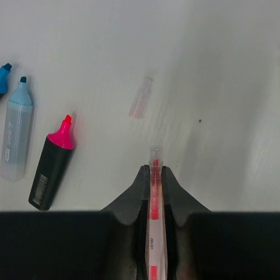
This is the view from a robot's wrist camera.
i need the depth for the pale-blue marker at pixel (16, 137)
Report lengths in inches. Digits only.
8.5
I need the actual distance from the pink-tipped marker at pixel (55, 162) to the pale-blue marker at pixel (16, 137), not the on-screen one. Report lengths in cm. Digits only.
5.1
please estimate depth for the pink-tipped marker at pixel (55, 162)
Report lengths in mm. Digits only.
204
